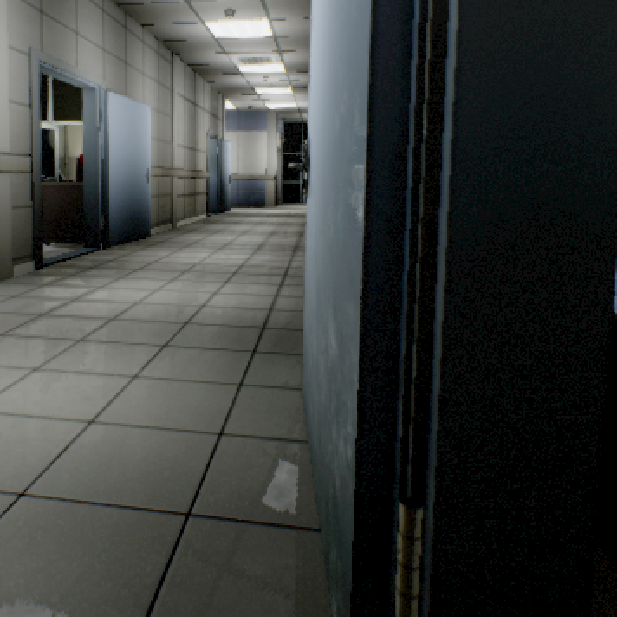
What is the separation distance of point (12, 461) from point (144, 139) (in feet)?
22.4

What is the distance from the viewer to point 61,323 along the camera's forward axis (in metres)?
3.39

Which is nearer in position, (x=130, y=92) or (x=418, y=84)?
(x=418, y=84)

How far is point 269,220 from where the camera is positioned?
1275cm

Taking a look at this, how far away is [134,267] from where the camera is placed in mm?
5596

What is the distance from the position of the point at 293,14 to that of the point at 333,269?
7.44 m

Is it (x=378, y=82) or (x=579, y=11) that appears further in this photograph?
(x=378, y=82)

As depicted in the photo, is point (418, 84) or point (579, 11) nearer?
point (579, 11)

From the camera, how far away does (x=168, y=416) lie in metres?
2.19

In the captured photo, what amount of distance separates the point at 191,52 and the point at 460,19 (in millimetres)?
10166

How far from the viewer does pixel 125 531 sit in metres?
1.50

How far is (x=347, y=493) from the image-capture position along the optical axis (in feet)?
3.36

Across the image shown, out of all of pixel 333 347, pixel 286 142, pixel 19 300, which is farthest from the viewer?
pixel 286 142

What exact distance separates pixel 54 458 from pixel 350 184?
1.43 metres

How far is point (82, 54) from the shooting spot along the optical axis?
585 centimetres

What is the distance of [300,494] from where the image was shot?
1.75m

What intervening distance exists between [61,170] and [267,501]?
53.0ft

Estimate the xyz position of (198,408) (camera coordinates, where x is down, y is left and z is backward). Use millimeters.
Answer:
(394, 460, -2288)

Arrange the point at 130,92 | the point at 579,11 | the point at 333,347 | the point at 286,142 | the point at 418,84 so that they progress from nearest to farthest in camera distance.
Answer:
1. the point at 579,11
2. the point at 418,84
3. the point at 333,347
4. the point at 130,92
5. the point at 286,142

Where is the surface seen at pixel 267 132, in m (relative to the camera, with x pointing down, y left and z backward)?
(-5.98, 1.42, -18.14)

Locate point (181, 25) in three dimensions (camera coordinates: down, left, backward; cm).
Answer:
(-432, 193, -776)

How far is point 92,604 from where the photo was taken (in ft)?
4.11

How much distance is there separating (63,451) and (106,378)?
695 mm
